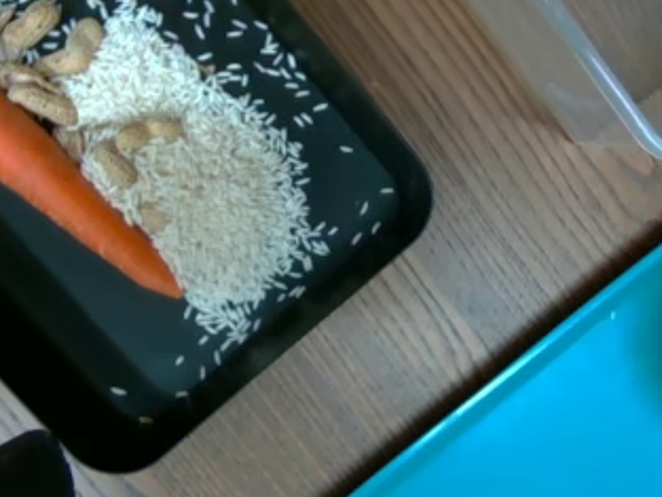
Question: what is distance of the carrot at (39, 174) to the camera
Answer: Roughly 0.298 metres.

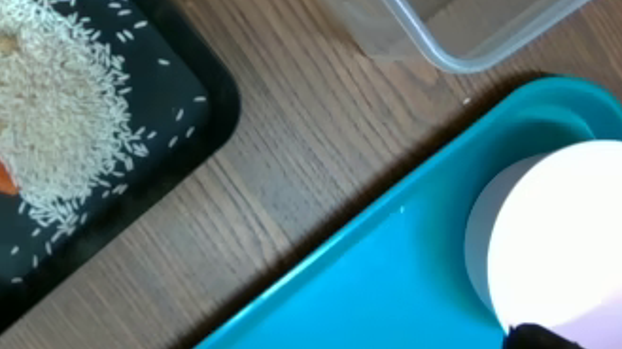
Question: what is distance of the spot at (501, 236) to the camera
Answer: Roughly 0.323 metres.

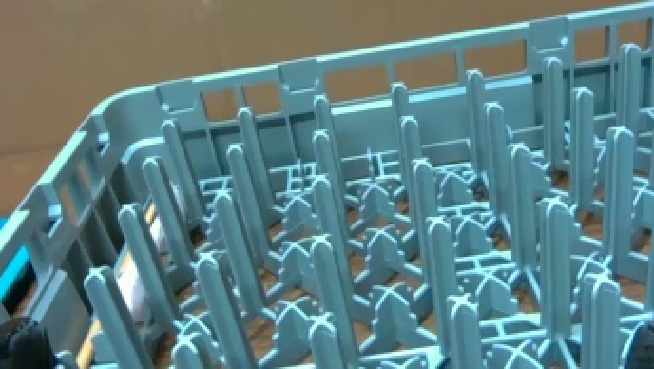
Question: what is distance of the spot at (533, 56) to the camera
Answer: Roughly 0.437 metres.

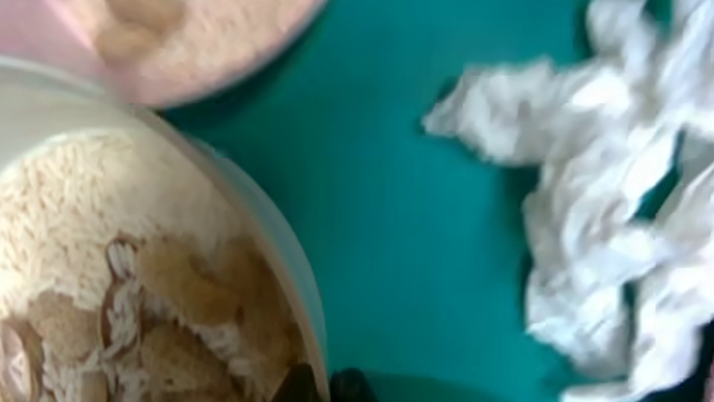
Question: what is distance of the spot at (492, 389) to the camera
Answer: Roughly 0.182 metres.

